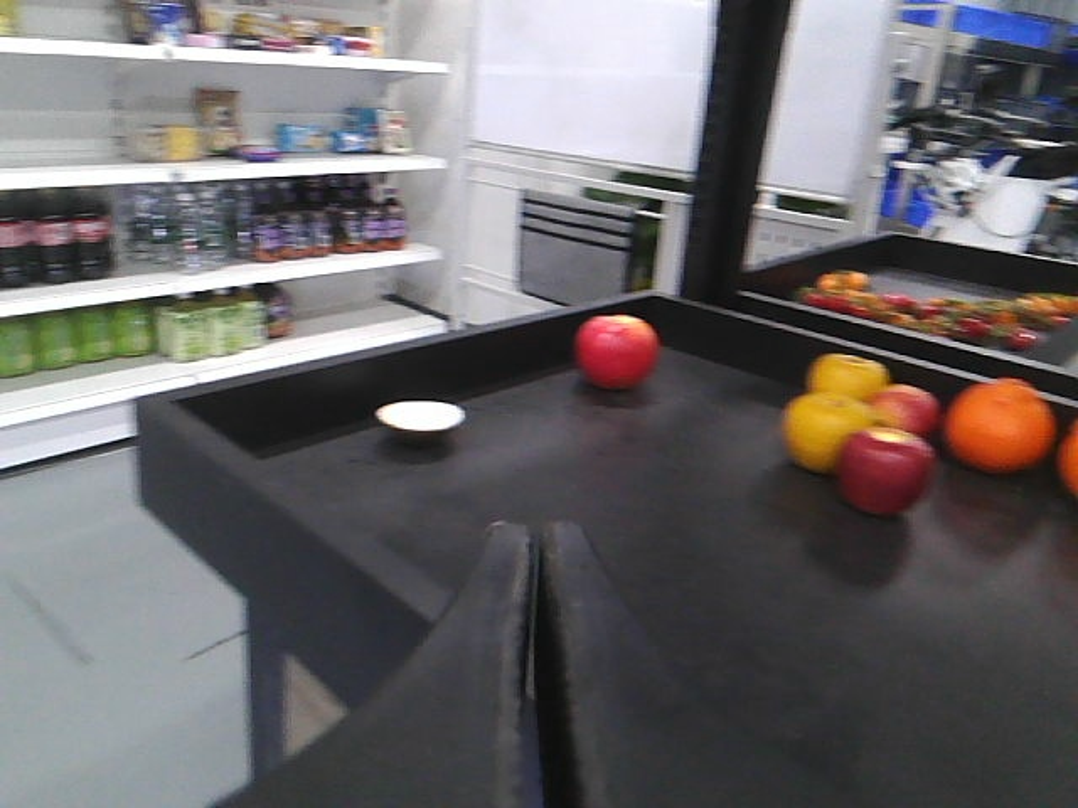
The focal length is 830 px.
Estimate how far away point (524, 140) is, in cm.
261.5
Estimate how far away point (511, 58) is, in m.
2.55
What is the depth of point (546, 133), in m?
2.56
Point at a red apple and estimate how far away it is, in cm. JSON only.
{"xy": [885, 462], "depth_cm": 72.1}
